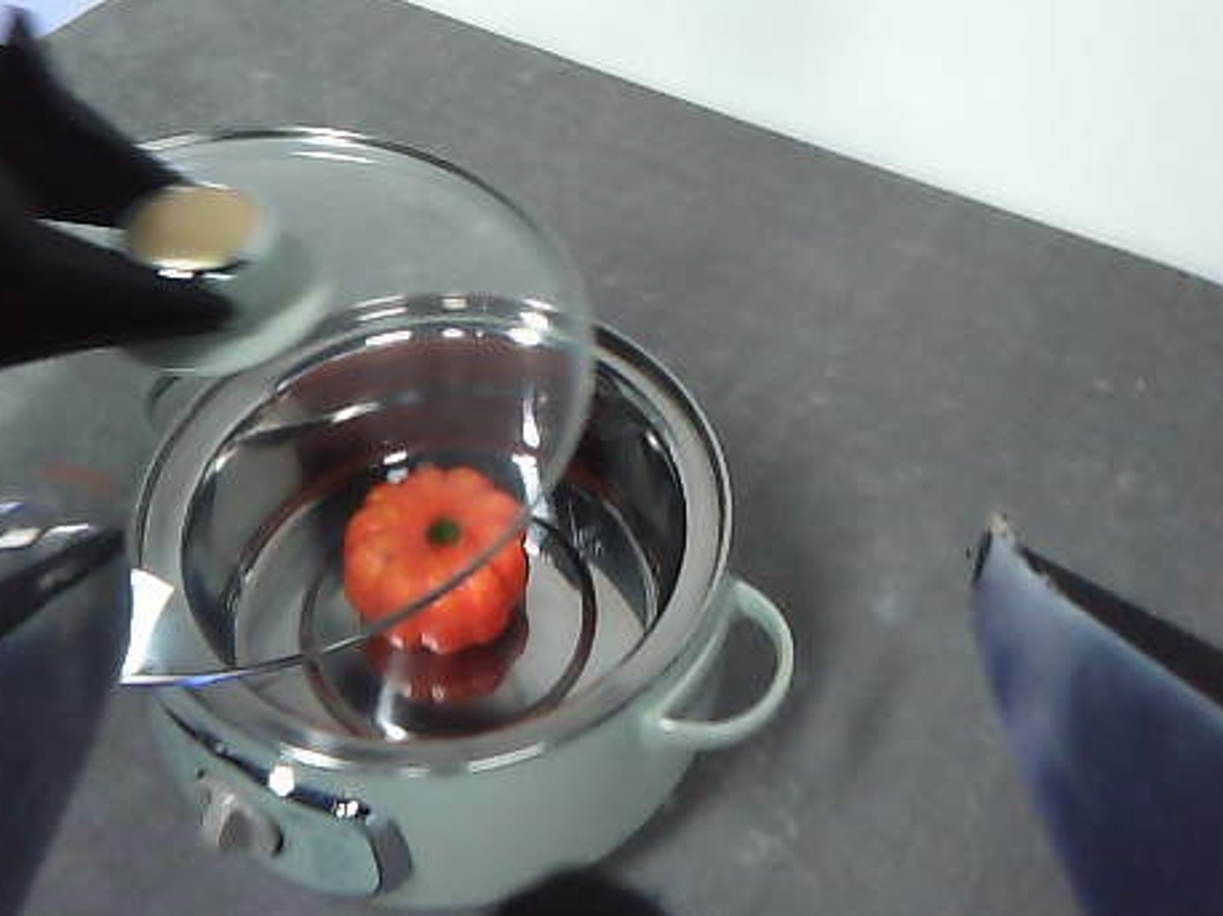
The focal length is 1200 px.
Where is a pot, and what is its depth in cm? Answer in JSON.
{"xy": [361, 781], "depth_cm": 40.5}
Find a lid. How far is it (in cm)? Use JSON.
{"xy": [12, 492], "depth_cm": 65.4}
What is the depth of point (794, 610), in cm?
60.4
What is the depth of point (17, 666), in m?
0.103
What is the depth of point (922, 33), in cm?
79.2
